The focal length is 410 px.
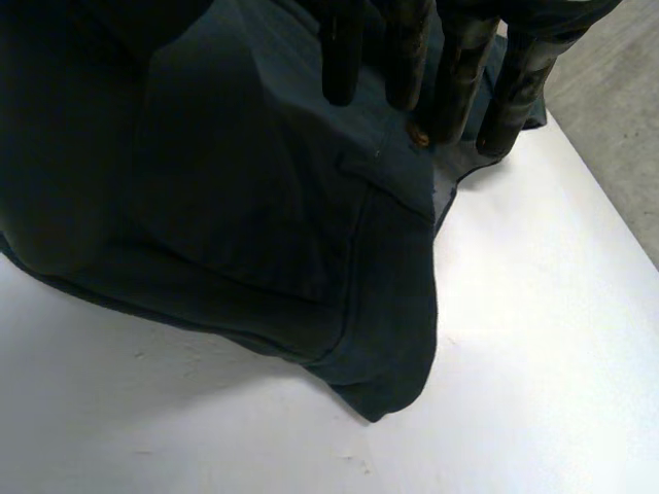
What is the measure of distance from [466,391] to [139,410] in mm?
138

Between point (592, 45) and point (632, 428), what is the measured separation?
1.699 feet

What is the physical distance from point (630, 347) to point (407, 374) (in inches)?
10.28

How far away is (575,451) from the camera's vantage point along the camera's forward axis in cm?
20.7

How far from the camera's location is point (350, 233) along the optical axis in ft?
0.591

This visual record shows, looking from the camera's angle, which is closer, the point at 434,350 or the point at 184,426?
the point at 184,426

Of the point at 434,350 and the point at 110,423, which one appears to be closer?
the point at 110,423

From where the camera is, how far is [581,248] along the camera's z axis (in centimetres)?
36.2

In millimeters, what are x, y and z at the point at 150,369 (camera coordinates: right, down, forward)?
(-49, 35, 113)

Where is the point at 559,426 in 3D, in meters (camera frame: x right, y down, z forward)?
(0.122, 0.096, 0.210)

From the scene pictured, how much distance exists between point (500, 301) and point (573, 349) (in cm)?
7.0

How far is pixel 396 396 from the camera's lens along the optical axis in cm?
15.6

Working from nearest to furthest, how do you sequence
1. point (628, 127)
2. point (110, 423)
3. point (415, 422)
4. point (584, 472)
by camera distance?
point (110, 423)
point (415, 422)
point (584, 472)
point (628, 127)

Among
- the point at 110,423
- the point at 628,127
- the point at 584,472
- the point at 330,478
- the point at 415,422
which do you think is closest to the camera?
the point at 110,423

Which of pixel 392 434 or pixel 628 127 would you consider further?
pixel 628 127

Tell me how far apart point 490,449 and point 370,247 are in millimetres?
101

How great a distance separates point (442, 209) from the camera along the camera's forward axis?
9.59 inches

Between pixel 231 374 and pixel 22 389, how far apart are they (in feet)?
0.172

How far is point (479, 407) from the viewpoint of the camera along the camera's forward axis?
182 mm

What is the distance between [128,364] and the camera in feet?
0.362

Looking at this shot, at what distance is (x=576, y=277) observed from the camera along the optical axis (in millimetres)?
322

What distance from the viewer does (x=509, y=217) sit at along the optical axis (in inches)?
11.87

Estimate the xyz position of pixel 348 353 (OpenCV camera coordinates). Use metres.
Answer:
(0.008, 0.040, 0.149)
